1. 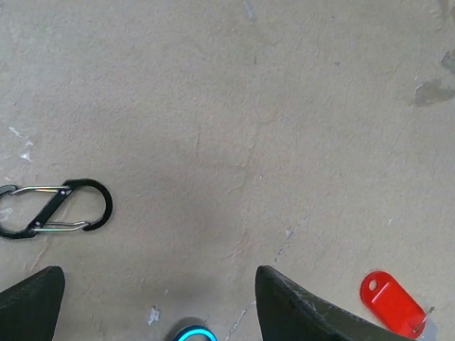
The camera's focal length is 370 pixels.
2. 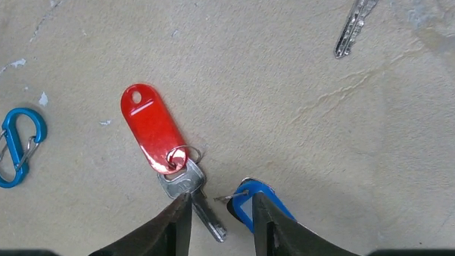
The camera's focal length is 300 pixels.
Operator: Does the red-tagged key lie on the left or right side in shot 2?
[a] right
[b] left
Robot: b
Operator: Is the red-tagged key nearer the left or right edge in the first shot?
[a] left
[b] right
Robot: b
